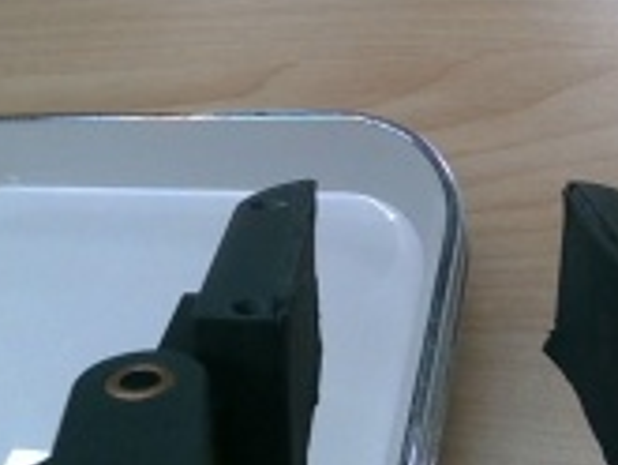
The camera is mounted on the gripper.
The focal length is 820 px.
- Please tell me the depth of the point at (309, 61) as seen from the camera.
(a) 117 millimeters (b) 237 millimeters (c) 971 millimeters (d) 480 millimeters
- (b) 237 millimeters
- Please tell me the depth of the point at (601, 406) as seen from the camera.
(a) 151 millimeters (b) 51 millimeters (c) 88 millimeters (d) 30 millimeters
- (c) 88 millimeters
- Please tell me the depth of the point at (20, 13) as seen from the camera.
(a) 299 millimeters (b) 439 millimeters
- (a) 299 millimeters
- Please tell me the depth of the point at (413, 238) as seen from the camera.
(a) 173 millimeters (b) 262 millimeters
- (a) 173 millimeters
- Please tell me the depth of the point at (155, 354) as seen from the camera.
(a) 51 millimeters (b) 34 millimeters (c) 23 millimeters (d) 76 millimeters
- (d) 76 millimeters
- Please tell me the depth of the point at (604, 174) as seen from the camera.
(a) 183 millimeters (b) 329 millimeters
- (a) 183 millimeters
